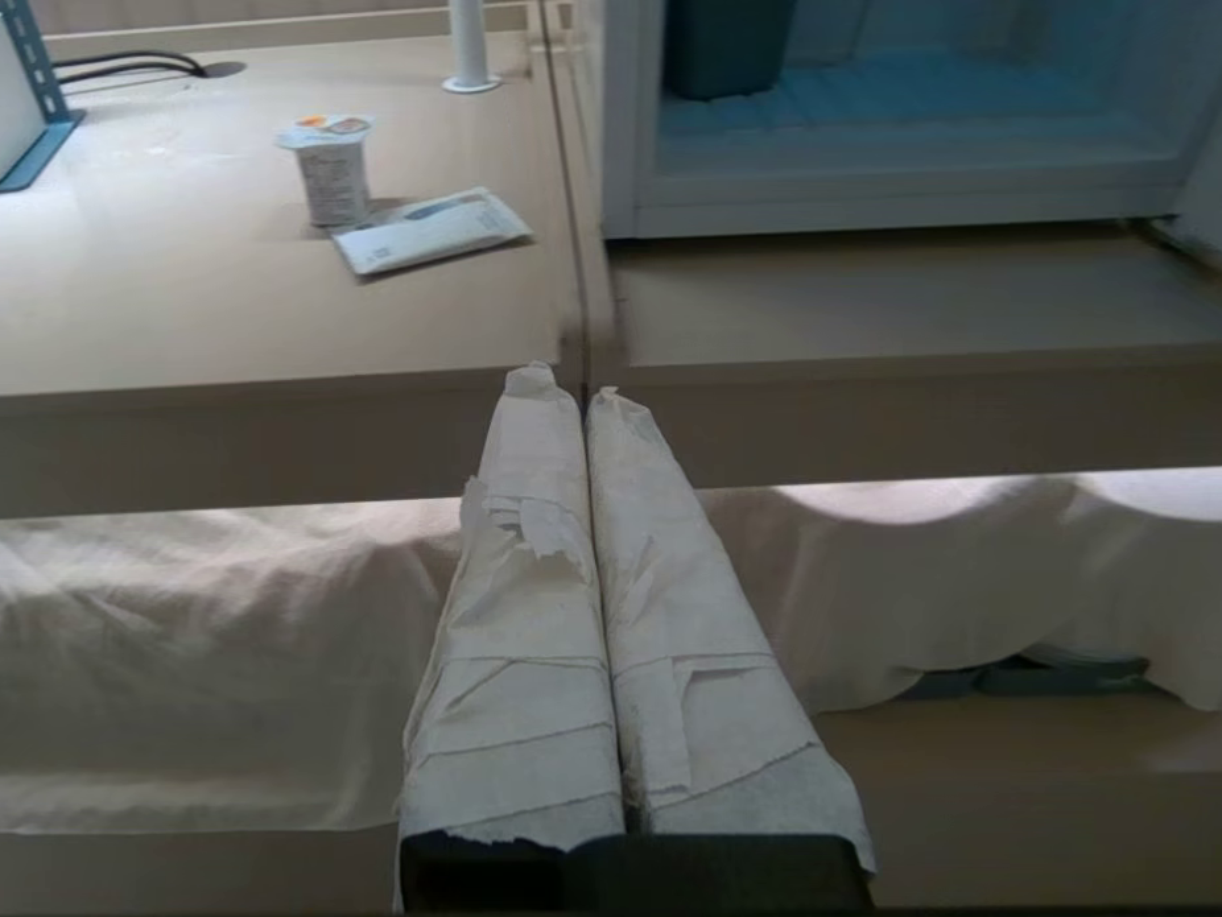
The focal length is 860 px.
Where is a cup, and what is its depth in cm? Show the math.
Position in the image: (331, 164)
Opposite edges: (324, 116), (324, 228)
Size in pixels = 228 - 116 = 112 px
Physical size ≈ 7.7 cm
Depth = focal length · physical size / size in pixels = 860 · 7.7 / 112 = 59.1 cm
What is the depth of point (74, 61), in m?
0.940
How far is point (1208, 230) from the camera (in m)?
0.485
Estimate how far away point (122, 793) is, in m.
0.837
